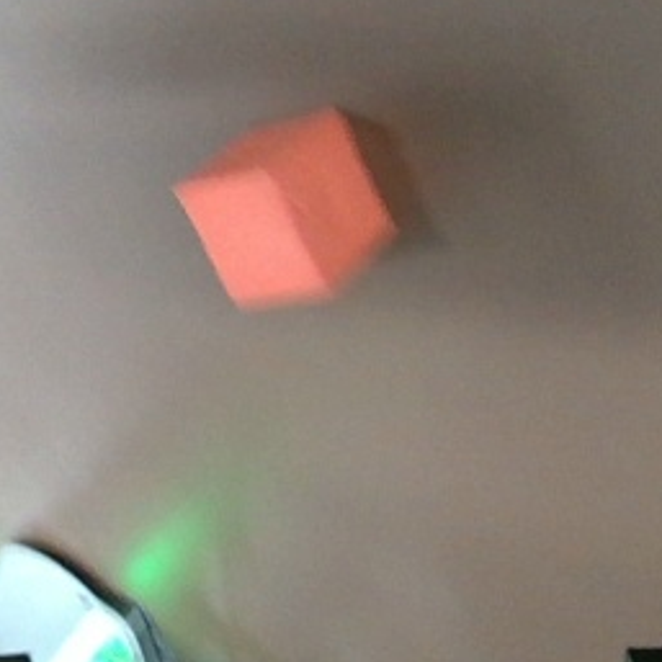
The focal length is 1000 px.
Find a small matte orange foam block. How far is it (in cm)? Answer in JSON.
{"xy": [284, 207], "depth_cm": 40.7}
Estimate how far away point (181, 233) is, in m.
0.565
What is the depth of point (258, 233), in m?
0.419
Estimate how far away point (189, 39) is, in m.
0.476
